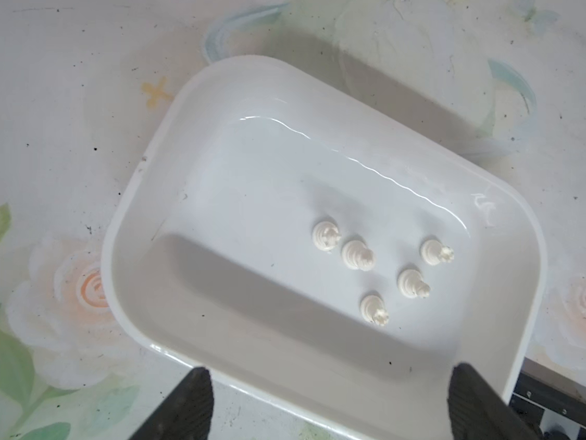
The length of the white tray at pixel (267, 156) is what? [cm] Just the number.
24.3
